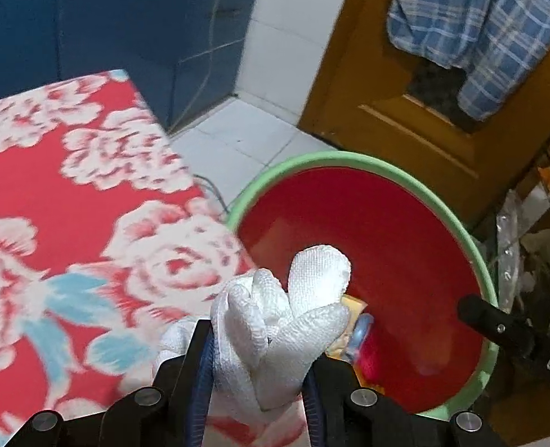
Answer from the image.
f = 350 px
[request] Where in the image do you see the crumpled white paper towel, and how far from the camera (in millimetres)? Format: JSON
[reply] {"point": [284, 306], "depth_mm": 98}
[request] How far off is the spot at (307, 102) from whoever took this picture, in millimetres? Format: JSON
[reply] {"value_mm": 1215}
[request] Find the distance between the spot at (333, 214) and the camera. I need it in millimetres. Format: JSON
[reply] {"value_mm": 363}
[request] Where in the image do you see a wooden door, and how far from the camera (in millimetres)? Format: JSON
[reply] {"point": [380, 81], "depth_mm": 1038}
